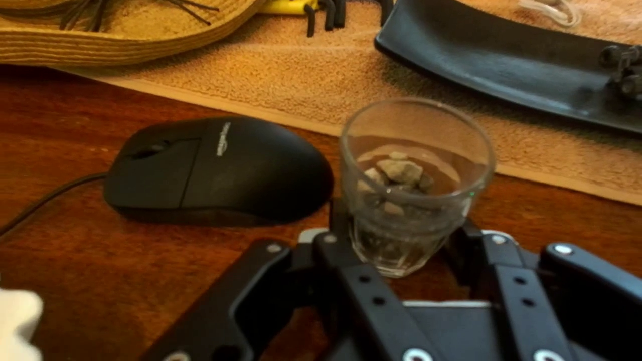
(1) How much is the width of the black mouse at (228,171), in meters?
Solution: ~0.052 m
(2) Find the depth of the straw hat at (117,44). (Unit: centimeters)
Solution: ~21.5 cm
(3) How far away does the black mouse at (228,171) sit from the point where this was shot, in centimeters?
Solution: ~15.9 cm
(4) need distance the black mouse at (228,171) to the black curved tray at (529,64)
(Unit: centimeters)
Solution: ~21.6 cm
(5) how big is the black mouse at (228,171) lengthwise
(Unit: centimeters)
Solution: ~10.5 cm
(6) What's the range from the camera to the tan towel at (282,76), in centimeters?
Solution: ~24.6 cm
